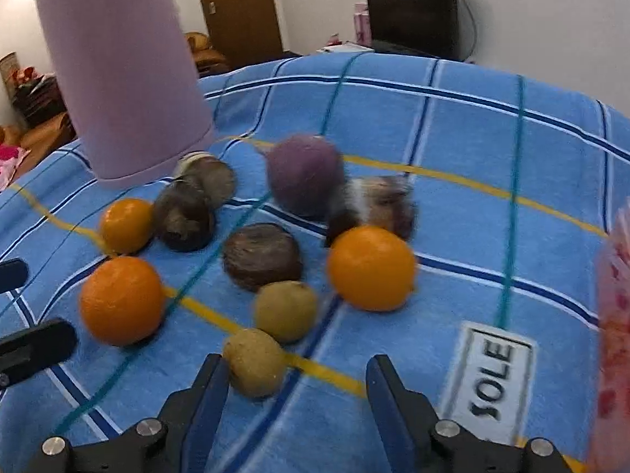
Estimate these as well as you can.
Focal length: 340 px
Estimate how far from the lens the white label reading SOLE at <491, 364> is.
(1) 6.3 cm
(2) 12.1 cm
2
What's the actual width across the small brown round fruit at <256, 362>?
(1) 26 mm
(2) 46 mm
1
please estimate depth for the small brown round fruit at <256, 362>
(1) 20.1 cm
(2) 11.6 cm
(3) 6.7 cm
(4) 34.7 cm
2
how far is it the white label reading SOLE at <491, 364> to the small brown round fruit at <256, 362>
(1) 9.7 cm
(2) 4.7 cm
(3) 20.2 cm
1
